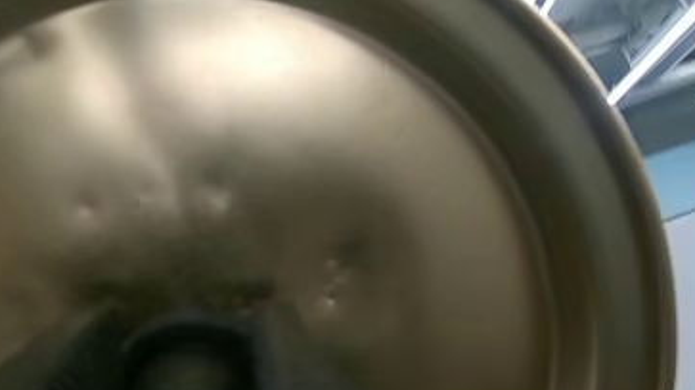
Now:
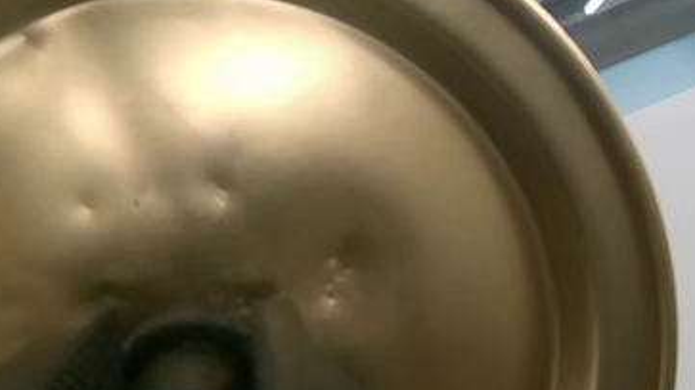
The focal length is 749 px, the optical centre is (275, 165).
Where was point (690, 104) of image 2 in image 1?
[689, 226]
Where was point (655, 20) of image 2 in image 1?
[669, 121]
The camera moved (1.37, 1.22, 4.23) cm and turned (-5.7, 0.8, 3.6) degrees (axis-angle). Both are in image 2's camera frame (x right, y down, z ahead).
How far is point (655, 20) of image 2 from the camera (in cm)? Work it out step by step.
In image 1: (669, 121)
Lens distortion: small
With the camera's turn undone = (669, 121) rotated by (5.7, -0.8, -3.6) degrees = (655, 22)
Parallax in y = 22 - 20 = 2 px, too small to triangulate
Depth by eye ≈ 468.6 cm
